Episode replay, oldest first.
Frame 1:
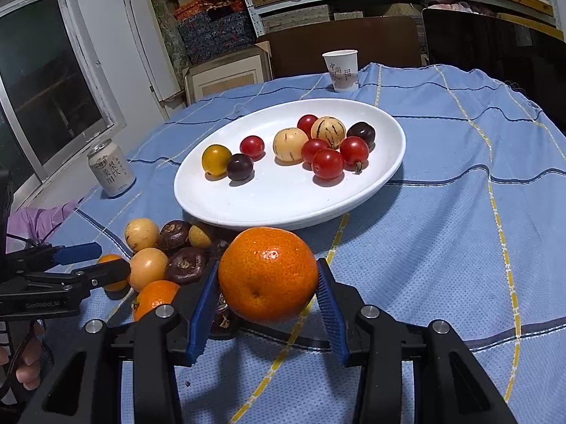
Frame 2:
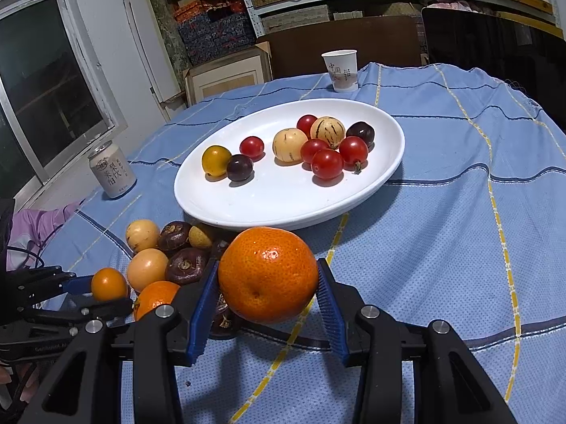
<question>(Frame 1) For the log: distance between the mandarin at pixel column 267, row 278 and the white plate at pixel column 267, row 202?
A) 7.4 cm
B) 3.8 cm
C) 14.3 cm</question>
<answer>C)</answer>
